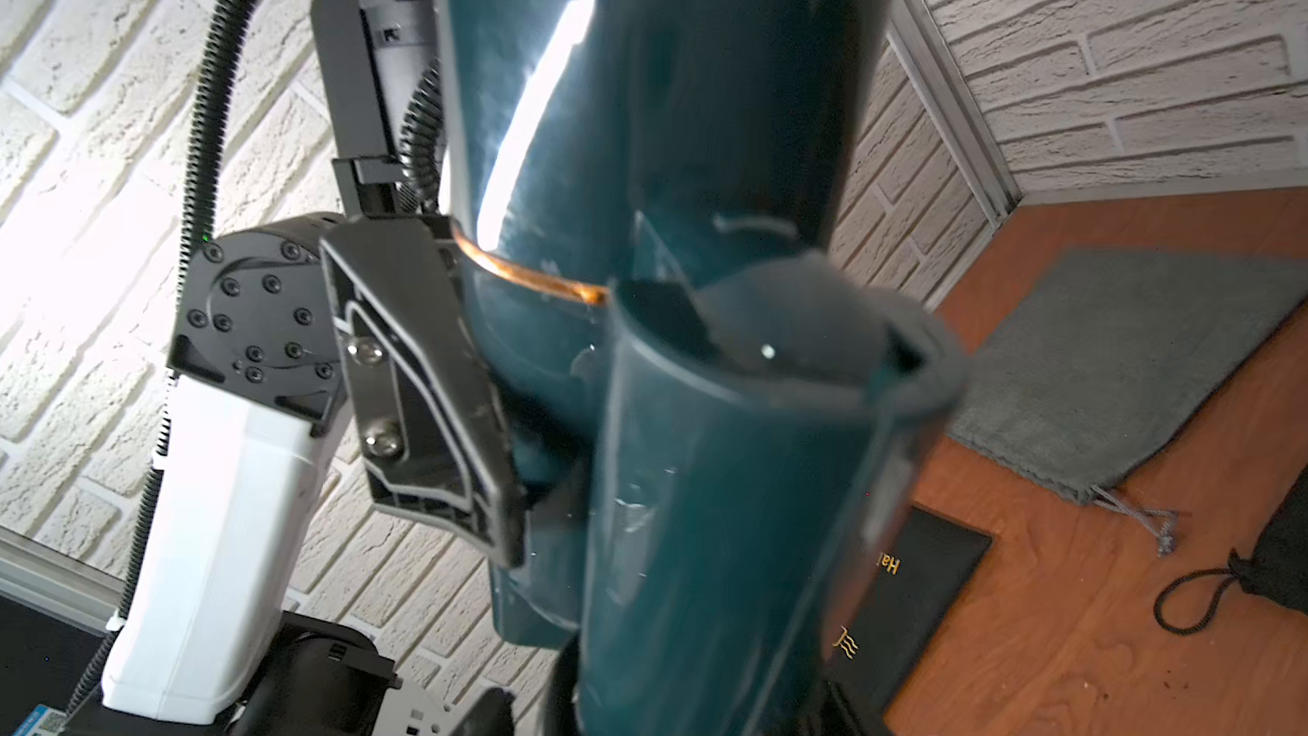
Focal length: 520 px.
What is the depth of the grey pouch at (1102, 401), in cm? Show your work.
True size ≈ 24.6 cm
Edges: (1050, 491), (1191, 252)
Size in the image = sqrt((1191 - 1050)^2 + (491 - 252)^2) = 277 px
Depth = focal length * true size / size in the image = 520 * 24.6 / 277 = 46.2 cm
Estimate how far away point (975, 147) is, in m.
0.656
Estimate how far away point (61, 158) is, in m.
0.443
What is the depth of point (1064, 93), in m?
0.531
